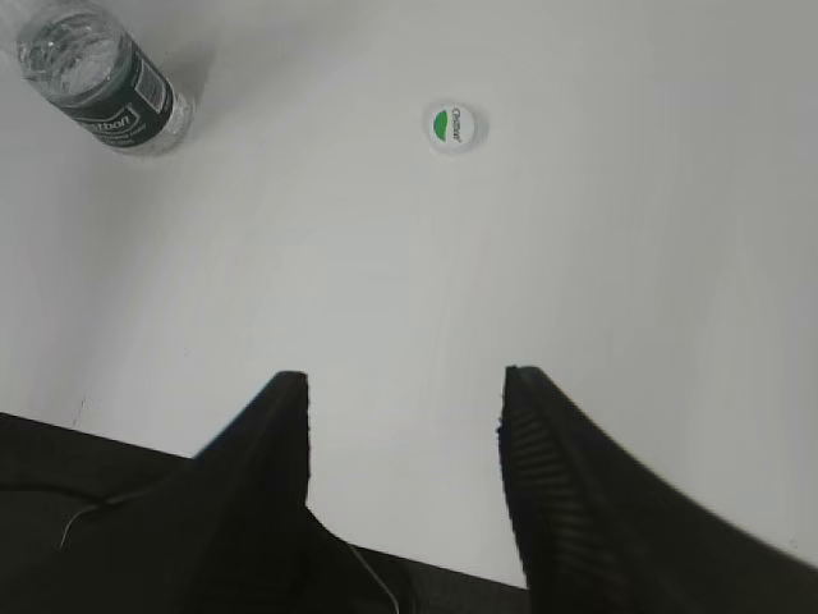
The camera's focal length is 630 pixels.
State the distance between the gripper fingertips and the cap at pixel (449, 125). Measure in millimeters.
318 millimeters
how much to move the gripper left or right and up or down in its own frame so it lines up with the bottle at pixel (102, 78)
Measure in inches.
6.1 inches left and 1.3 inches up
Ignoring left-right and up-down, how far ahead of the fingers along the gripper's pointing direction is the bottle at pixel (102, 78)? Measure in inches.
10.1 inches
